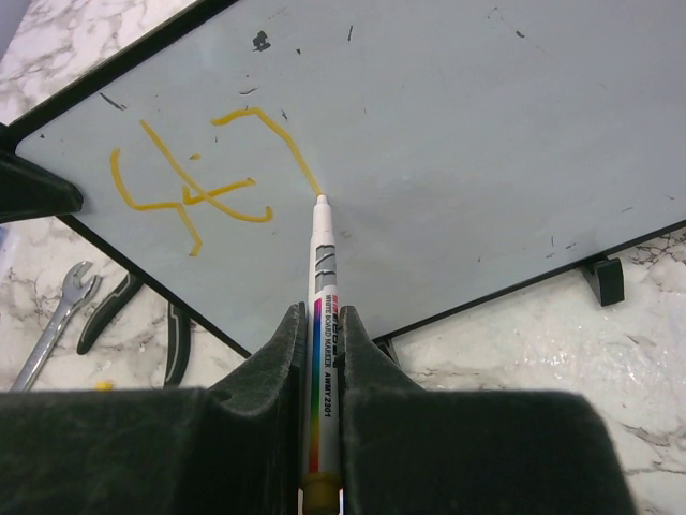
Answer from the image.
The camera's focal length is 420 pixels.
* **camera depth of the surface at 247,223:** 19.3 cm
* **distance camera to the surface at 412,83:** 15.5 cm
* **closest to lens, the surface at 30,42 or the surface at 325,182:** the surface at 325,182
* **camera depth of the surface at 342,249:** 21.3 cm
* **nearer of the surface at 347,27 and the surface at 50,261:** the surface at 347,27
* **dist the surface at 342,249 to the surface at 412,83:** 8.7 cm
* **true distance the surface at 347,27 to the surface at 30,42:** 73.8 cm
